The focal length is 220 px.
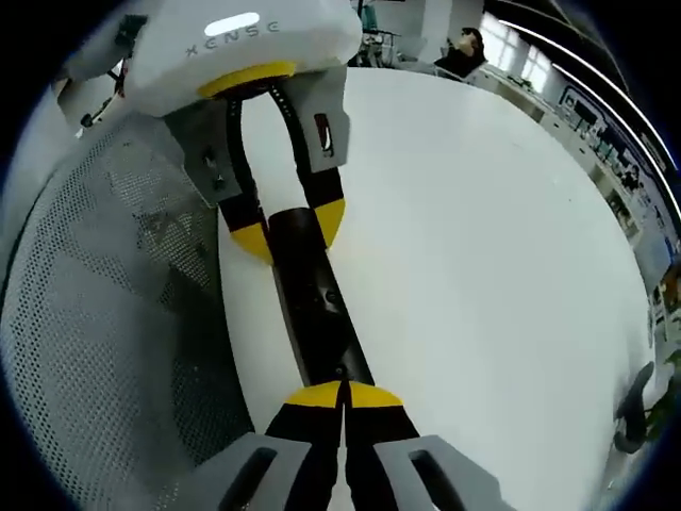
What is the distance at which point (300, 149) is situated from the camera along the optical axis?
0.120 m

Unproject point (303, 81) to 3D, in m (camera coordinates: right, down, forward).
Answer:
(-0.020, -0.097, 0.084)

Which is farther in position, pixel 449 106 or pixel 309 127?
pixel 449 106

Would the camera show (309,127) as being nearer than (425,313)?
Yes

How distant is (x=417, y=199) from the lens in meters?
0.224

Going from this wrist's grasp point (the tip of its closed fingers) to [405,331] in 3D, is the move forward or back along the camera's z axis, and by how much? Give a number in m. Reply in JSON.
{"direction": "forward", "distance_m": 0.037}

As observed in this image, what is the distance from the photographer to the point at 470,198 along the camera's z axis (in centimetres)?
23.2

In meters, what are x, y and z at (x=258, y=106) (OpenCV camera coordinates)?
(-0.164, -0.320, 0.330)

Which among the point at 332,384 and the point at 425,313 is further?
the point at 425,313

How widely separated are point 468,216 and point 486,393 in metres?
0.184

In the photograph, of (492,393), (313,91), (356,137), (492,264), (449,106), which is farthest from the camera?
(449,106)

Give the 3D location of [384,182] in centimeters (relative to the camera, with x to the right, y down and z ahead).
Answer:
(4.7, -9.8, 23.2)

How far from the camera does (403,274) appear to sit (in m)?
0.185

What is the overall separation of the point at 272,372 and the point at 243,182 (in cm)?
13.2

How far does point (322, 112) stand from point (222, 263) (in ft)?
0.497

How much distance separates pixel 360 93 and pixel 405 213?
354 mm

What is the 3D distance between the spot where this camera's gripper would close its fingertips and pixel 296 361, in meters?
0.052

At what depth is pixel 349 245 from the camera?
7.69 inches

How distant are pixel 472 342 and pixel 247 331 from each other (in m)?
0.185

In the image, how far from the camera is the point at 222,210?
0.130 meters

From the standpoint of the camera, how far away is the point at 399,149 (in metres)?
0.265

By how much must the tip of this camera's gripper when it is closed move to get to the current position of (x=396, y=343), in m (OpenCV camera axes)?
(0.030, 0.000, 0.033)

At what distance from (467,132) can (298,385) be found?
47.1 cm

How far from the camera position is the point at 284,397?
139 mm

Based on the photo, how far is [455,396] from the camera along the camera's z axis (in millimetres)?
141

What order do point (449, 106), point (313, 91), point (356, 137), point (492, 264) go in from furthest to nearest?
1. point (449, 106)
2. point (356, 137)
3. point (492, 264)
4. point (313, 91)

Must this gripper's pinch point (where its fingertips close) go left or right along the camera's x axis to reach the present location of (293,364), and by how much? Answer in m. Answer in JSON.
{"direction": "left", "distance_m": 0.047}
